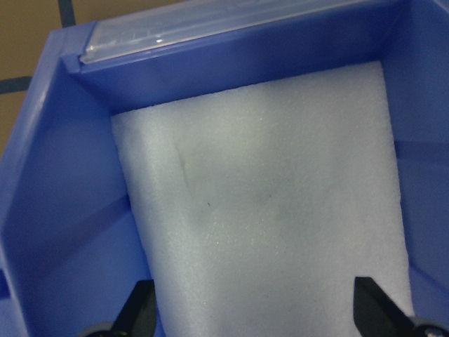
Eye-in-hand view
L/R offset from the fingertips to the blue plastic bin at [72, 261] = Left: 81 mm
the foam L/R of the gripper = Right
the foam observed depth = 212 mm
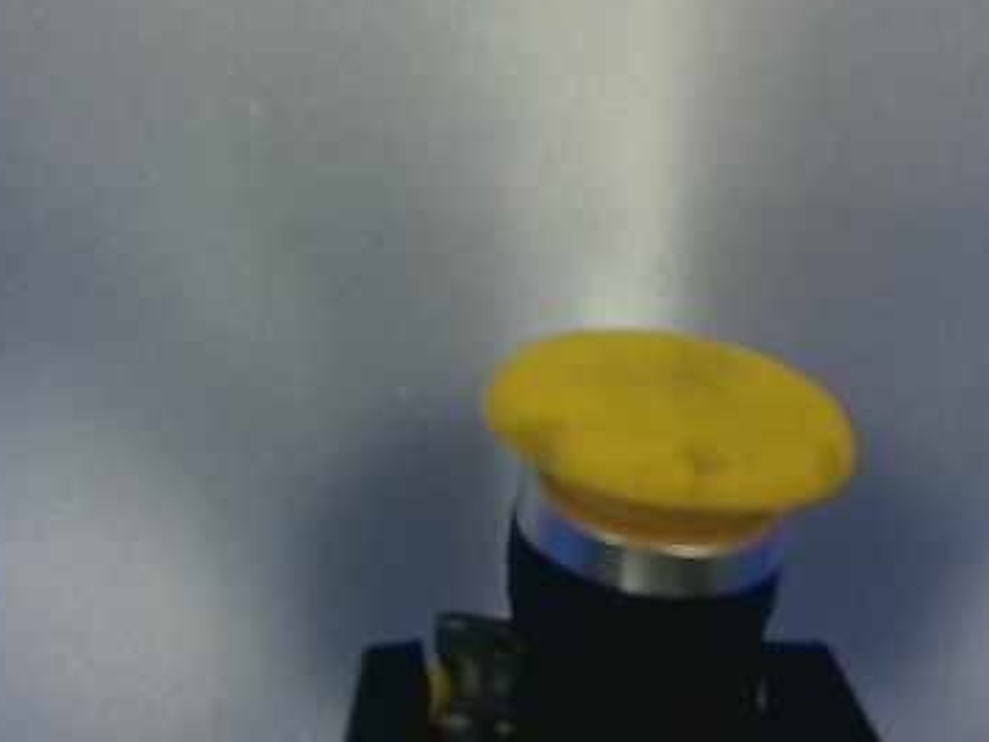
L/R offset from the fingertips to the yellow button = Right: 6 mm
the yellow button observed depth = 143 mm
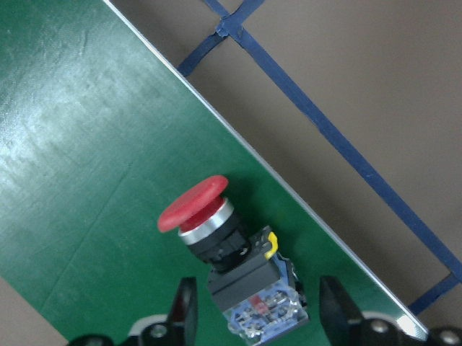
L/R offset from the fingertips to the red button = Left: 30 mm
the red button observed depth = 154 mm
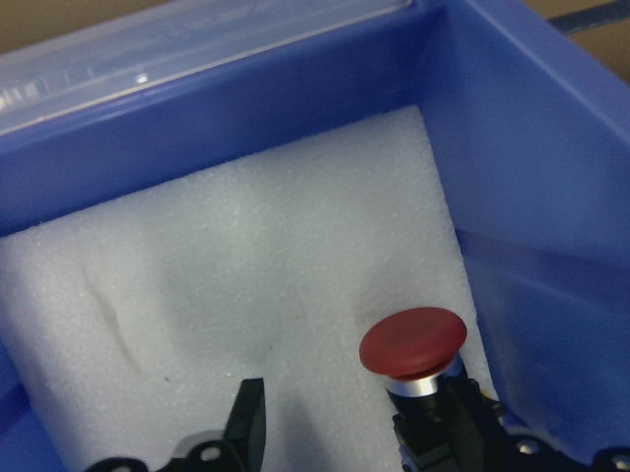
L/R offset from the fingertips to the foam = Left: 37 mm
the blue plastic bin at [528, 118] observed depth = 113 mm
